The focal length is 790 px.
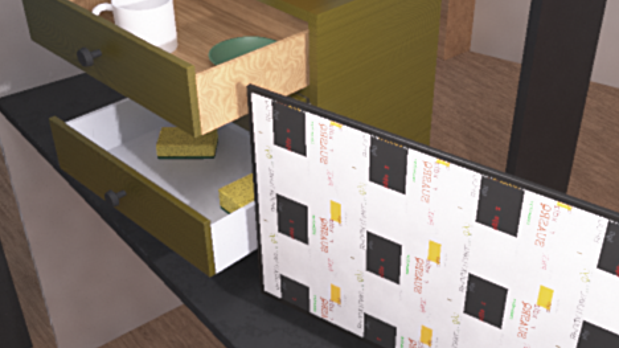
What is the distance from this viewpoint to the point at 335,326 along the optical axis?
3.920 feet

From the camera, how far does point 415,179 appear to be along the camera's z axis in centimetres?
95.5

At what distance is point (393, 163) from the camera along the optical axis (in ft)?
3.17

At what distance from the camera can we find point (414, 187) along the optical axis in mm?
963

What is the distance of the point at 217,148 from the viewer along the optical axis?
1.49 metres

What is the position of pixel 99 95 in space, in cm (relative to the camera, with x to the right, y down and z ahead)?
(-49.5, -18.6, 194.8)

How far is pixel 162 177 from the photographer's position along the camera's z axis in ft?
4.64

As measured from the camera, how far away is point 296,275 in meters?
1.19

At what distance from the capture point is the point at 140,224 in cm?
130.0

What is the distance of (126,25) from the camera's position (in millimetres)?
1225
